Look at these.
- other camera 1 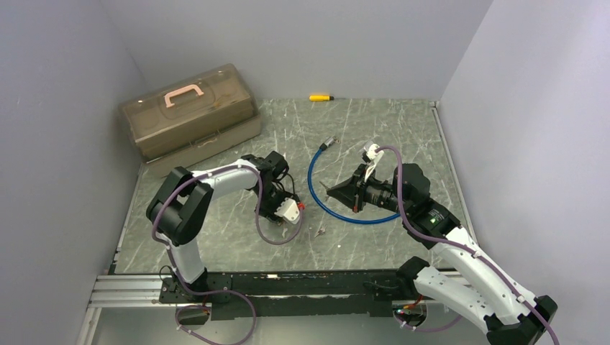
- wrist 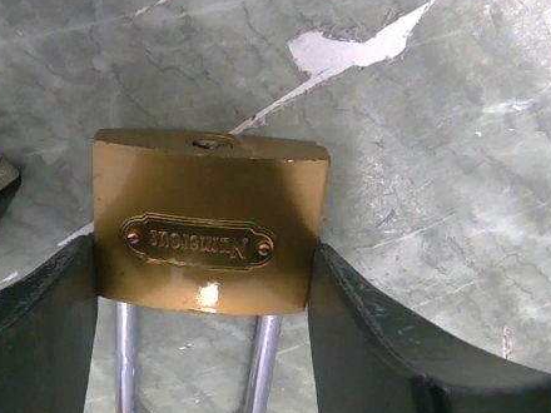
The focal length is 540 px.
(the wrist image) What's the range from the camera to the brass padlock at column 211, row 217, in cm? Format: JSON {"result_cm": 12.5}
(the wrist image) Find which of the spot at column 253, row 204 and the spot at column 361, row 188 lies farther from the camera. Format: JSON {"result": "spot at column 361, row 188"}
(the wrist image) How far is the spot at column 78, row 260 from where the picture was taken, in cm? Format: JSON {"result_cm": 11.5}
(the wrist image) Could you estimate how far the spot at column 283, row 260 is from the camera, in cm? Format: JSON {"result_cm": 13.1}
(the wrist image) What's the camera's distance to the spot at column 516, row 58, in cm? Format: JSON {"result_cm": 13.2}
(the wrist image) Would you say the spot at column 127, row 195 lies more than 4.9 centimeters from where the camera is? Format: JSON {"result": true}
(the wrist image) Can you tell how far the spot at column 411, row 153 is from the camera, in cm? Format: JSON {"result_cm": 14.2}
